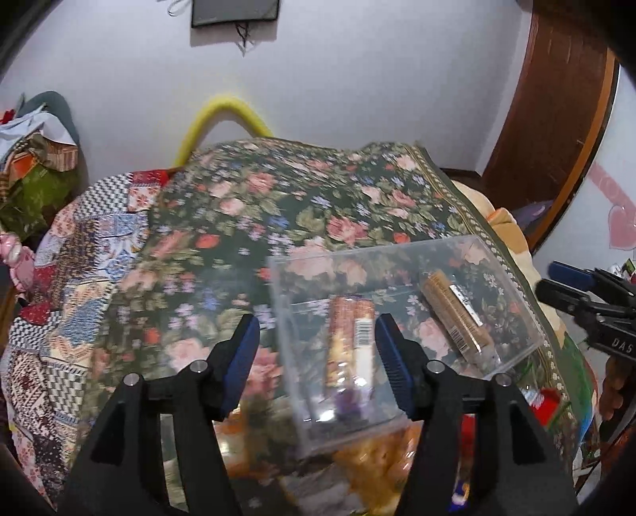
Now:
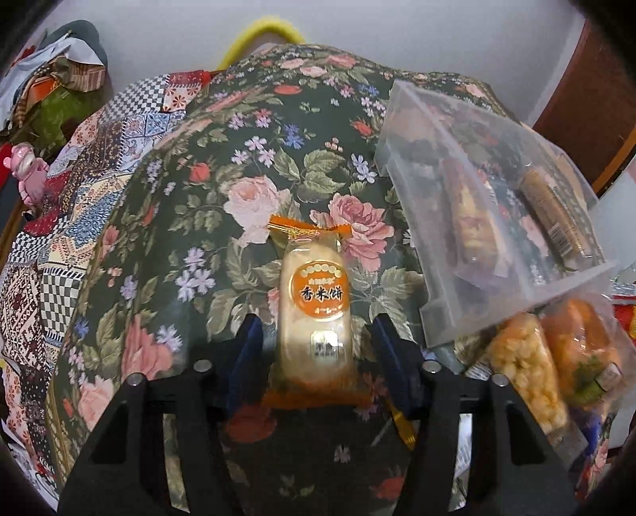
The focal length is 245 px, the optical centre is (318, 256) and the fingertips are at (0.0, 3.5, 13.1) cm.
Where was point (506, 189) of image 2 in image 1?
[408, 296]
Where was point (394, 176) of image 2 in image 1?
[281, 329]
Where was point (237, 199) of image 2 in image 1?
[177, 358]
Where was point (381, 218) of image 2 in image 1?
[275, 360]
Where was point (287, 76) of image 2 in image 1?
[211, 218]
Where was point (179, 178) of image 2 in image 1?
[140, 338]
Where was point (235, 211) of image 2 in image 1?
[177, 365]
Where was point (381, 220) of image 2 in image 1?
[274, 361]
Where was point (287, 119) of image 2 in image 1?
[205, 282]
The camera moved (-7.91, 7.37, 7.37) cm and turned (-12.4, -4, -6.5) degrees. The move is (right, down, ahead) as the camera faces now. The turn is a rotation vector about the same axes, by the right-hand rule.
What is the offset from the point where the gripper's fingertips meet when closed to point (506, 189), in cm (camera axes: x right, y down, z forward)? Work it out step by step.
In image 1: (408, 296)
Lens distortion: too large to triangulate
Depth ~ 19.9 cm
Right of the camera ~ 20.2 cm
Down from the camera ~ -7.3 cm
Offset = (right, down, depth) - fingertips = (20.2, -7.3, 19.9) - (0.0, 3.5, 13.1) = (20.2, -10.8, 6.8) cm
Is that point where the fingertips would close? no
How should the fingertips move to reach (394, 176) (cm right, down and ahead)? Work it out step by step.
In image 1: (281, 329)
Lens distortion: too large to triangulate
Depth ~ 16.2 cm
Right of the camera ~ 5.4 cm
Down from the camera ~ -5.7 cm
Offset = (right, down, depth) - fingertips = (5.4, -5.7, 16.2) - (0.0, 3.5, 13.1) = (5.4, -9.2, 3.1) cm
Is that point where the fingertips would close? no
